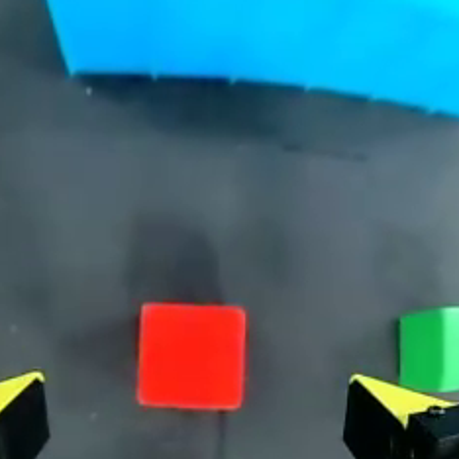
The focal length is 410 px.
Q1. To push the green cube at (x=450, y=356) off the farther of the photo's left and right edges, which side of it do I poke, right or left? Return JSON.
A1. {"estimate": "right"}

Q2. On the horizontal interval spanning the centers of the green cube at (x=450, y=356) and the red cube at (x=189, y=342), which end, right or left, is the red cube at (x=189, y=342) at? Return JSON.
A2. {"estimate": "left"}

